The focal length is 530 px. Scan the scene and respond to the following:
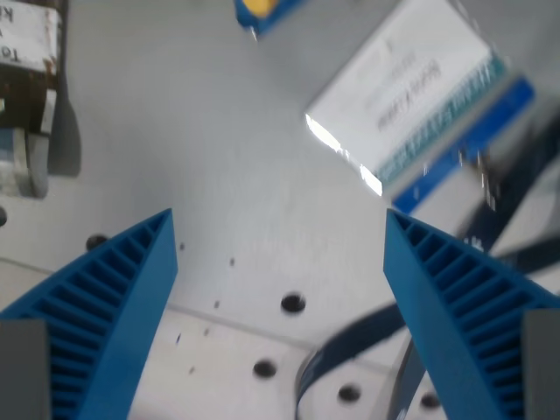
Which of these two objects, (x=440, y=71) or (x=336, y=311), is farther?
(x=336, y=311)

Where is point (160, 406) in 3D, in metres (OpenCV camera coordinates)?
(-0.095, 0.149, 0.415)

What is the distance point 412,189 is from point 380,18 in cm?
10.9

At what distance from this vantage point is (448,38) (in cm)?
31.1

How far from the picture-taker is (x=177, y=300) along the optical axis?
378mm

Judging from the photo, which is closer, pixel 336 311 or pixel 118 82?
pixel 118 82

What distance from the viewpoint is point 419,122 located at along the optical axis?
0.330 m

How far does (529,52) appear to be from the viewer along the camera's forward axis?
314mm

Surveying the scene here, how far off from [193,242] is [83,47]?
0.454 ft

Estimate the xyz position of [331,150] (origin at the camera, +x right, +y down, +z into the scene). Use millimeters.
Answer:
(31, -42, 337)

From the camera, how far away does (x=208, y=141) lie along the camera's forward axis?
0.333 meters

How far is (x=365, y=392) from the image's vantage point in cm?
41.5

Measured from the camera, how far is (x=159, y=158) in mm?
337

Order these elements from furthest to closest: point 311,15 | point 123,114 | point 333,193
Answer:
point 333,193 → point 123,114 → point 311,15

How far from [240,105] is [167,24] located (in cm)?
6.1

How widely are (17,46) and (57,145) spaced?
0.199ft

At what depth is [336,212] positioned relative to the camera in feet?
1.161

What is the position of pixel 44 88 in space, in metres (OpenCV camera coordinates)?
(-0.140, -0.075, 0.314)

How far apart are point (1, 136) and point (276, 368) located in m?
0.246

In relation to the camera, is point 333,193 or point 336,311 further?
point 336,311

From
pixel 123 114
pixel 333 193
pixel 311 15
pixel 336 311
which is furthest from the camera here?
pixel 336 311

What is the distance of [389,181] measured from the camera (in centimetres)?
34.5
